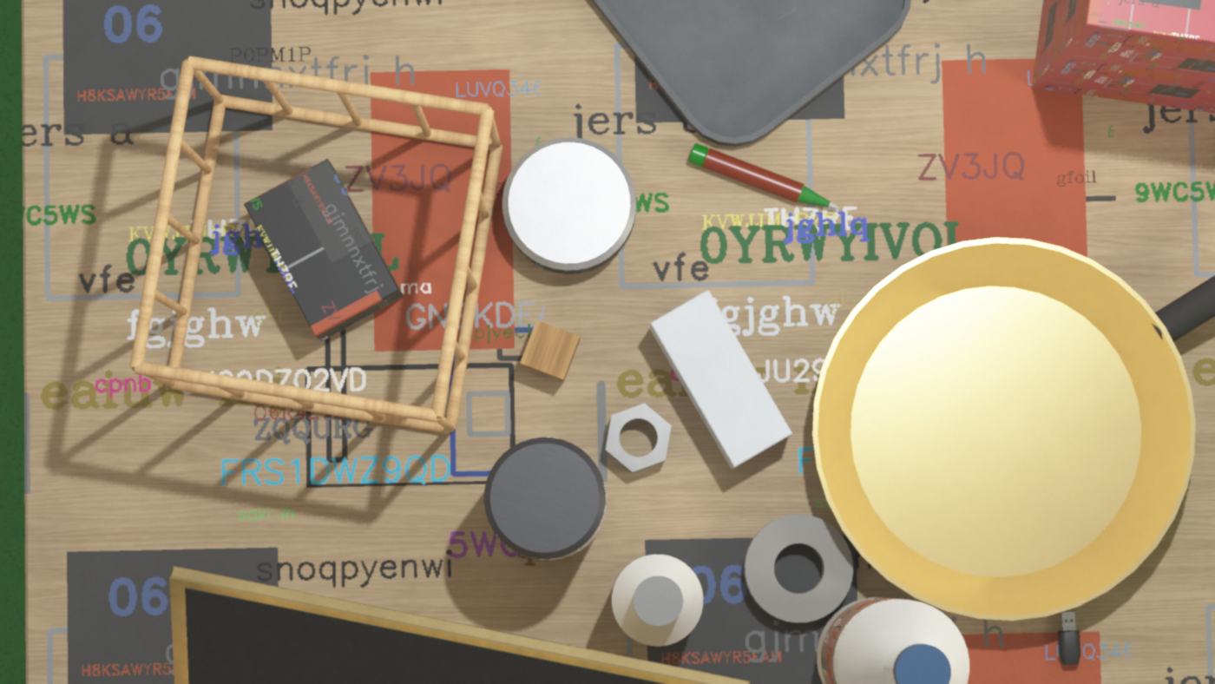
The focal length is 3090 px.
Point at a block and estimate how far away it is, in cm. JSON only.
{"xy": [719, 379], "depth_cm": 194.1}
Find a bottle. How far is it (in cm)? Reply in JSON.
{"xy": [657, 600], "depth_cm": 185.7}
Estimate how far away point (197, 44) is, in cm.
200.1
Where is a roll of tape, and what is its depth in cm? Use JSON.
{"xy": [828, 554], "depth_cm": 195.7}
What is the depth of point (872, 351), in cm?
197.9
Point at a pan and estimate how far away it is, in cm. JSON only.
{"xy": [1007, 427], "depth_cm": 197.8}
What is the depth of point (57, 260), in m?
1.991
